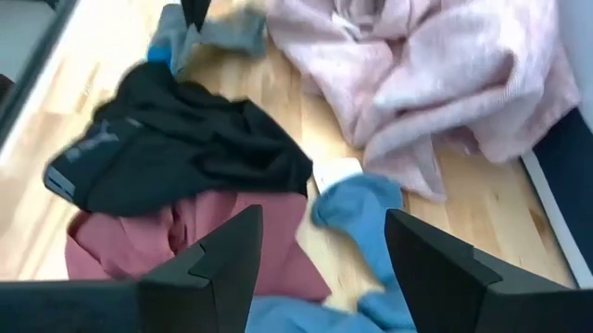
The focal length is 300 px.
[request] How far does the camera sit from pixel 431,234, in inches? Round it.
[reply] About 3in
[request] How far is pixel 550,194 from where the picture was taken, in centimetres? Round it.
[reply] About 28cm
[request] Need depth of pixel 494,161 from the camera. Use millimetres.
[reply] About 272mm
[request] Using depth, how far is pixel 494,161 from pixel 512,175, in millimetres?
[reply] About 57mm
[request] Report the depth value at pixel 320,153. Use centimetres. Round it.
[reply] About 30cm
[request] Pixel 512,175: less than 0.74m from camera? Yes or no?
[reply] Yes
